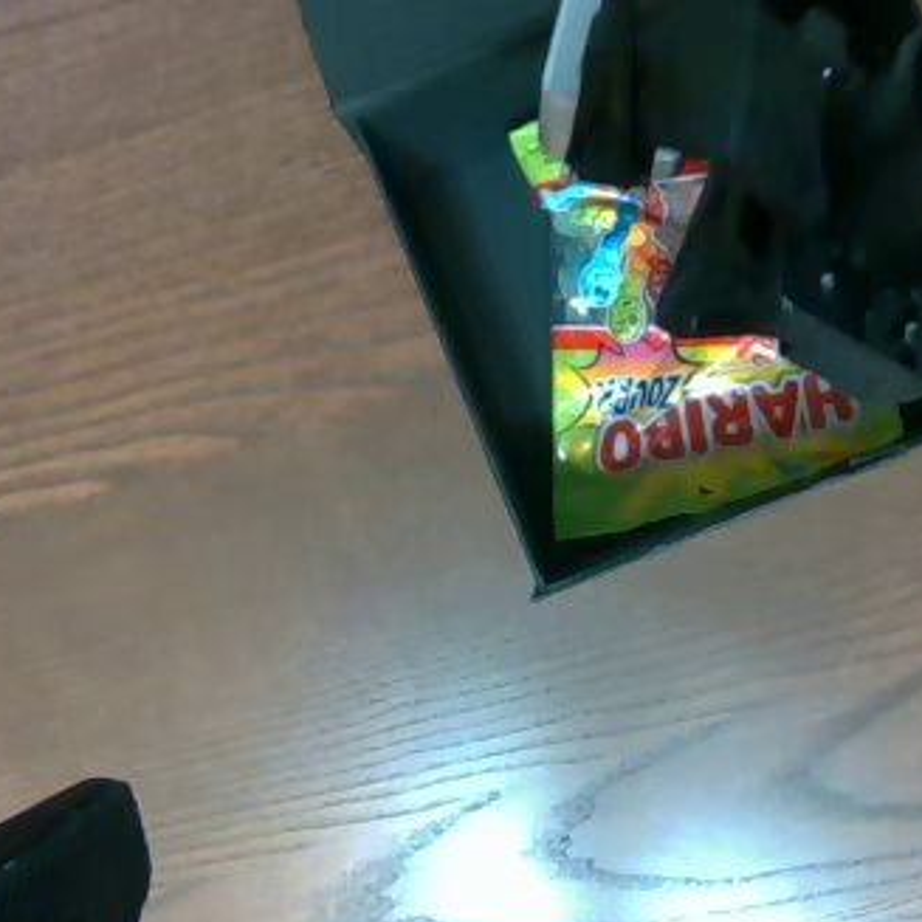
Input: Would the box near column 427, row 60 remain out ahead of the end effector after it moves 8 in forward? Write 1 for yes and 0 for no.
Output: 1
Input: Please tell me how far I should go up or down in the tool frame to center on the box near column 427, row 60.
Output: 2.8 in up
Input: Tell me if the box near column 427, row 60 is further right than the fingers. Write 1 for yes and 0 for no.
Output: 0
